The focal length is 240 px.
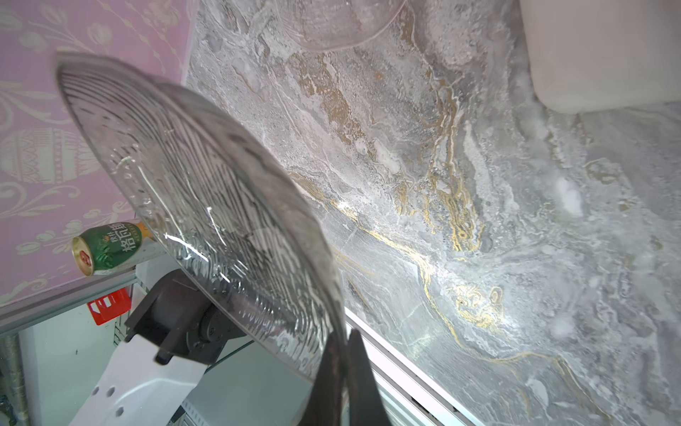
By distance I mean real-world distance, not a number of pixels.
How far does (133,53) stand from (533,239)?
542 mm

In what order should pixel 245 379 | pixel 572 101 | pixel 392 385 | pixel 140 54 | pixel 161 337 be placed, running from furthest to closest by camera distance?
pixel 245 379
pixel 140 54
pixel 392 385
pixel 161 337
pixel 572 101

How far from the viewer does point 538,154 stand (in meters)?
0.199

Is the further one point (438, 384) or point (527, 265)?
point (438, 384)

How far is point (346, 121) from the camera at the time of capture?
0.260m

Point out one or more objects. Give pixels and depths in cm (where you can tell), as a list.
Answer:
- green can (110, 249): 32.8 cm
- clear ribbed glass plate (206, 206)

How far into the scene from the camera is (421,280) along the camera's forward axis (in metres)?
0.261

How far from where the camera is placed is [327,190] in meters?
0.286

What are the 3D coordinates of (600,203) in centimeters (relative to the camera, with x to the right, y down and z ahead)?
(20.4, -0.3, 18.9)

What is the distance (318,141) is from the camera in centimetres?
27.8

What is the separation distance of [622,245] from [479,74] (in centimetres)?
17.1

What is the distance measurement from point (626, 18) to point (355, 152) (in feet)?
0.700

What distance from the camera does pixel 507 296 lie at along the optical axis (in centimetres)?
23.0

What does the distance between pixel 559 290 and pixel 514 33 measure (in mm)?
207

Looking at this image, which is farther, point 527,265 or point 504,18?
point 527,265

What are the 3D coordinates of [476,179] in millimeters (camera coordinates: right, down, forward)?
(123, -24, 220)

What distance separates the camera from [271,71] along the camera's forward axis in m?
0.285

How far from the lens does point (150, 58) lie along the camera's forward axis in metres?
0.362
